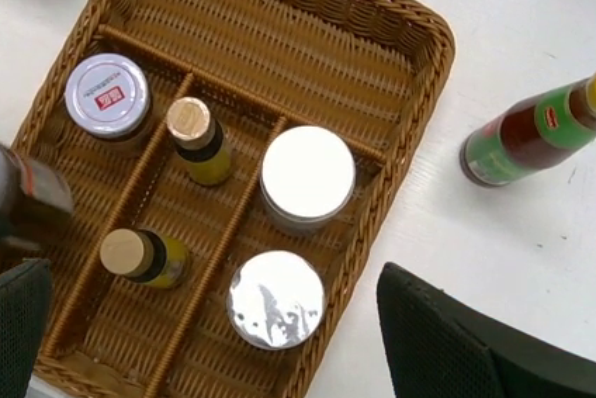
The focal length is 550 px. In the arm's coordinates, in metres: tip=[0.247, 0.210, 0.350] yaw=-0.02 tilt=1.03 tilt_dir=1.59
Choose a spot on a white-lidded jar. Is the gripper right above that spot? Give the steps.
White-lidded jar: pixel (277, 293)
Where the gripper would land: (245, 284)
Gap right in the image ~ 0.020 m
Gap up in the image ~ -0.005 m
Image right, in the arm's axes = (cos(yaw), sin(yaw)) = (cos(-0.02), sin(-0.02)) = (1.000, -0.020)
Image up, in the arm's axes = (-sin(yaw), cos(yaw)) = (0.020, 1.000)
Move = gap right * image right + gap up * image up = 0.020 * (1.000, -0.020) + (-0.005) * (0.020, 1.000) = (0.020, -0.005) m
Target = tip + move = (0.247, 0.210) + (0.020, -0.005) = (0.267, 0.205) m
Length of the move = sqrt(0.020**2 + (-0.005)**2) = 0.021 m
Lined up (within 0.02 m)? 0.021 >= 0.02, so no
